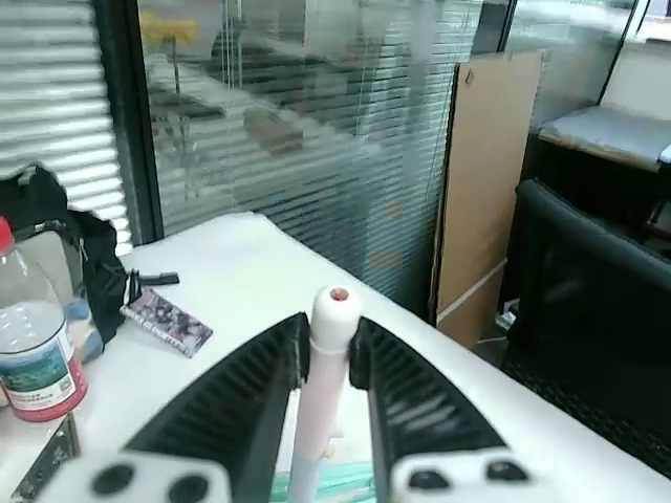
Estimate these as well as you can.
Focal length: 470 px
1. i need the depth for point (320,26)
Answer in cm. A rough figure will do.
87 centimeters.
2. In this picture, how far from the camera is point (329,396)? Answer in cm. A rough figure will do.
14 centimeters.
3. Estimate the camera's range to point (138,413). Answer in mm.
491 millimeters.
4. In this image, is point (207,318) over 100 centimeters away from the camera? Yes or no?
No.
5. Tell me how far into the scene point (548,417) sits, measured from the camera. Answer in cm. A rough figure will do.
54 centimeters.
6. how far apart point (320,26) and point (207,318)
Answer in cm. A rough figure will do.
57 centimeters.
